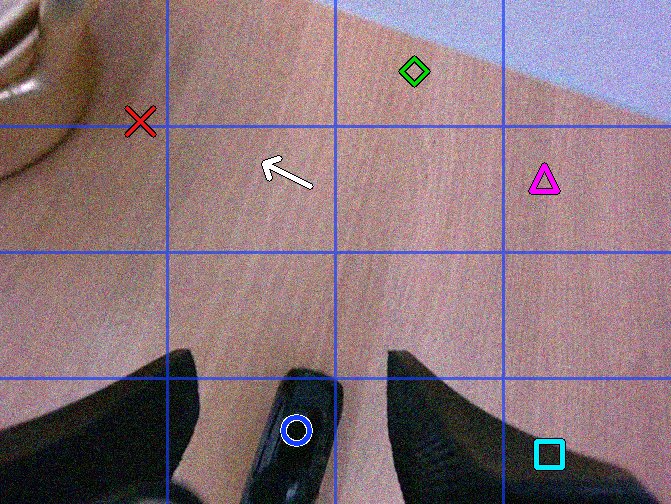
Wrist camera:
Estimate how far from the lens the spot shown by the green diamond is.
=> Roughly 24.7 cm.
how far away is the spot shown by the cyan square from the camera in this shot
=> Roughly 6.3 cm.
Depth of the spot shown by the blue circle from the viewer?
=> Roughly 15.2 cm.
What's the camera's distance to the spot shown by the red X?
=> Roughly 20.7 cm.
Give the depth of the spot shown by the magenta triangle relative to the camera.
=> Roughly 23.8 cm.
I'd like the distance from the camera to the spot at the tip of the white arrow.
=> Roughly 21.1 cm.
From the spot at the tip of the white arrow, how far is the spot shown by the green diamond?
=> Roughly 11.3 cm.
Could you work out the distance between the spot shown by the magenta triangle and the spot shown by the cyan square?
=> Roughly 21.0 cm.
